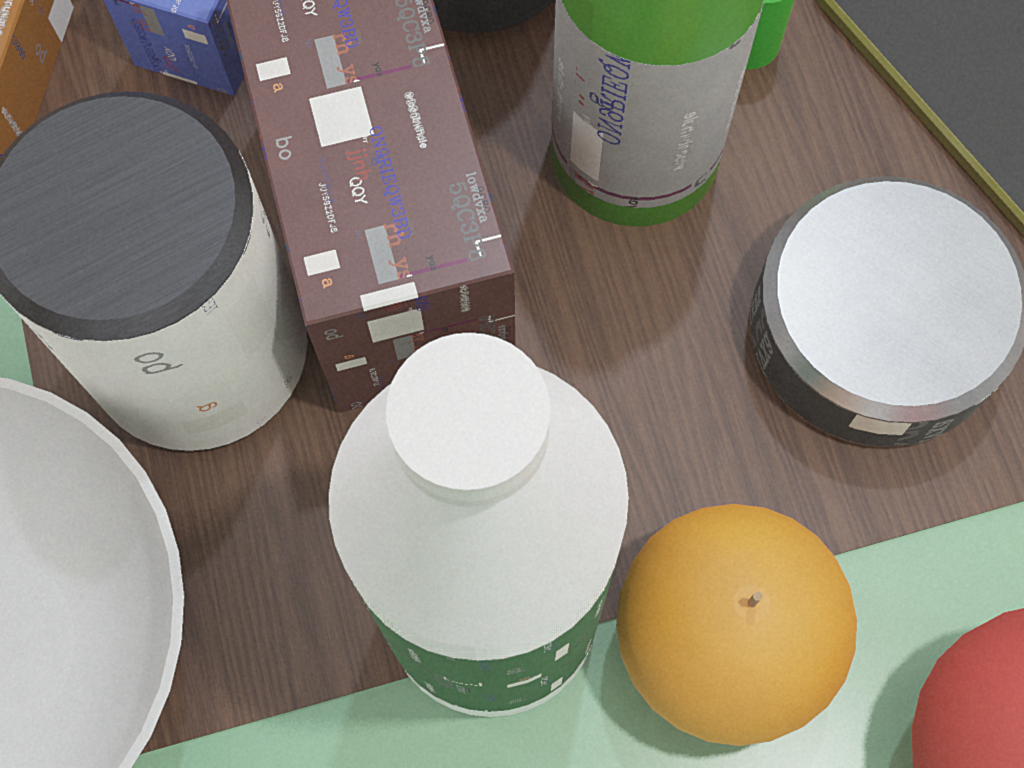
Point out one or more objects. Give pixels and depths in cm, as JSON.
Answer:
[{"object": "can", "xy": [151, 268], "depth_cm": 37.1}, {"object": "bottle", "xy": [481, 523], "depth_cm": 27.7}]

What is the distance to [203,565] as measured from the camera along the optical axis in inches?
17.98

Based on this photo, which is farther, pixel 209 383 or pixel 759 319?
pixel 759 319

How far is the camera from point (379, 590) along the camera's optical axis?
0.998ft

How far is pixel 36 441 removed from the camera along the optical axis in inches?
17.30

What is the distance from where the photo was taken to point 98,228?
1.230 ft

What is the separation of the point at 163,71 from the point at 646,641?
27.4 centimetres

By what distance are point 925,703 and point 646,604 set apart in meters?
0.08

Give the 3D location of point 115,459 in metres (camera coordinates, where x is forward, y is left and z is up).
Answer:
(0.420, 0.118, -0.022)

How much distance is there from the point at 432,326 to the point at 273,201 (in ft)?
0.35

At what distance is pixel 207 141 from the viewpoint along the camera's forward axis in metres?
0.38

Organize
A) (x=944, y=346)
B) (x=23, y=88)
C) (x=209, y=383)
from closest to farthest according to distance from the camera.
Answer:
(x=209, y=383) < (x=944, y=346) < (x=23, y=88)

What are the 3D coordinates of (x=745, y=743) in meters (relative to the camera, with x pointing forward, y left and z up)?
(0.403, -0.066, -0.102)

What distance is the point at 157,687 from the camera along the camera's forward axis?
0.41 meters

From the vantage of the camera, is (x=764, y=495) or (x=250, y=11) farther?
(x=764, y=495)

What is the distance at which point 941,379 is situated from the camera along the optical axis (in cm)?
43.8

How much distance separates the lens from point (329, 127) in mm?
418

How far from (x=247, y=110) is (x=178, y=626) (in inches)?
7.93
